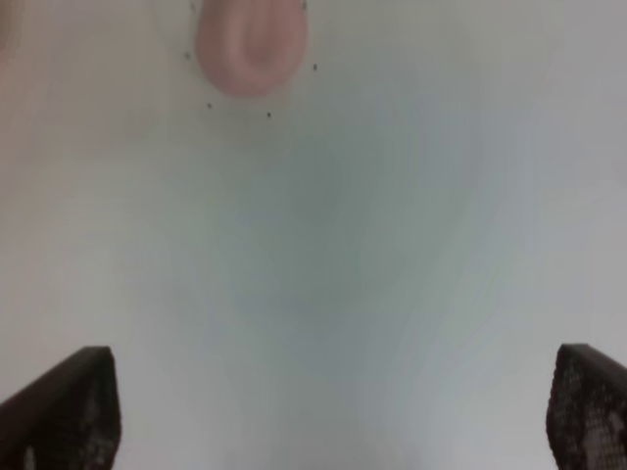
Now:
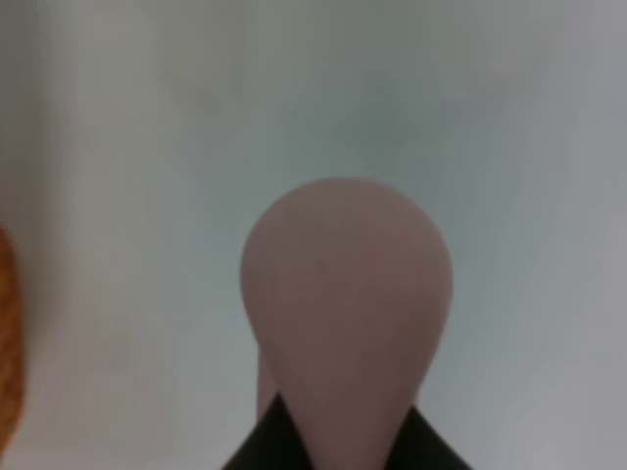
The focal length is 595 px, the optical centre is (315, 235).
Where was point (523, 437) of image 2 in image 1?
[418, 99]
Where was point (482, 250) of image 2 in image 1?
out of view
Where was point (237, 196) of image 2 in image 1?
out of view
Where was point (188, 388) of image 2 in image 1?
[122, 86]
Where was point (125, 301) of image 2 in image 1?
[63, 13]
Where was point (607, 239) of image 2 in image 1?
out of view
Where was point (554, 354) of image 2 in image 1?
[435, 23]
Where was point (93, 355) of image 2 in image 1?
[37, 63]
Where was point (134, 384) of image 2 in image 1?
[74, 86]
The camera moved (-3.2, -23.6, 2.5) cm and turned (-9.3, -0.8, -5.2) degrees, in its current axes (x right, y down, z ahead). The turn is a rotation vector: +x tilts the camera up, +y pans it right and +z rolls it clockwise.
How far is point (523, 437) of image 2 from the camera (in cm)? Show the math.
In image 1: (418, 99)
Lens distortion: small
With the camera's turn undone = (418, 99) rotated by (9.3, 0.8, 5.2) degrees = (449, 3)
Shift in y = 3 - 437 = -434 px
Pixels from centre = 3 - 235 = -232 px
Depth = (focal length × move down - pixels from centre × move ahead) / shift = (595 × (-23.6) - (-232) × 2.5) / (-434) = (-14042 - (-580)) / (-434) = -13462 / (-434) = 31.0 cm
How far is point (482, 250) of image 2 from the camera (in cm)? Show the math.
In image 1: out of view, so can't triangulate
Estimated depth ≈ 30.4 cm
